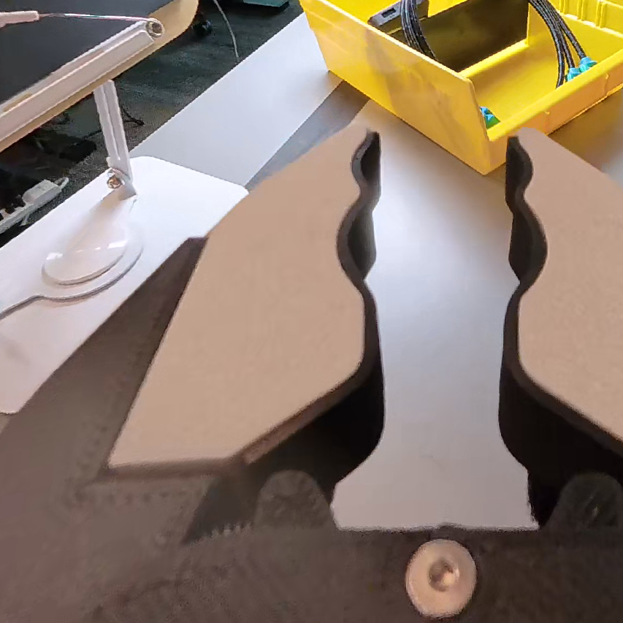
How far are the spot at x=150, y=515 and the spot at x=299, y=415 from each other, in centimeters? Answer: 1.7 cm
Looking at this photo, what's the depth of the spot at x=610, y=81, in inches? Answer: 17.5 in
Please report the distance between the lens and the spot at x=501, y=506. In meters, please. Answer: 0.324 m
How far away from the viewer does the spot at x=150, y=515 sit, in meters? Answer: 0.069 m
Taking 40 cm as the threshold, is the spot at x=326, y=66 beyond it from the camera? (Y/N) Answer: Y
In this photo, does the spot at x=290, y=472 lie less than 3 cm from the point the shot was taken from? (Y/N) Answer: N
